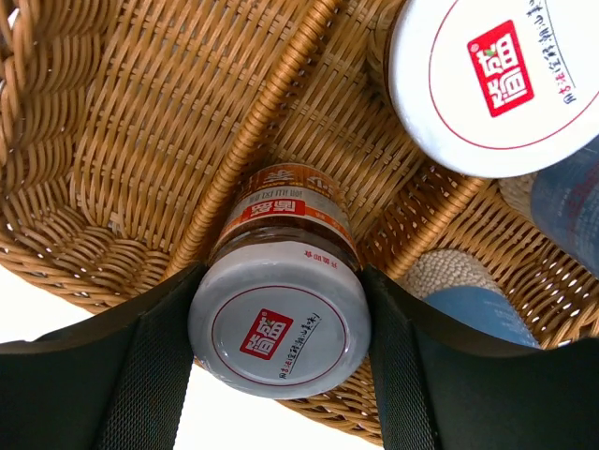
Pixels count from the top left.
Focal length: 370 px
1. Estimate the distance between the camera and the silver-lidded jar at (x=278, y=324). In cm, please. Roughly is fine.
11 cm
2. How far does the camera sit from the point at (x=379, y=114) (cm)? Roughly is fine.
19 cm
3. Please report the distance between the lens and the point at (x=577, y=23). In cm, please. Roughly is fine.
8 cm
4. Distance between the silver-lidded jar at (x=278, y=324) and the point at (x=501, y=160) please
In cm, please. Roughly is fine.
8 cm
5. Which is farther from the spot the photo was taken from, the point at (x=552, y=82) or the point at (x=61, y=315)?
the point at (x=61, y=315)
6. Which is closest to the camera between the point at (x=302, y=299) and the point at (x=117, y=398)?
the point at (x=117, y=398)
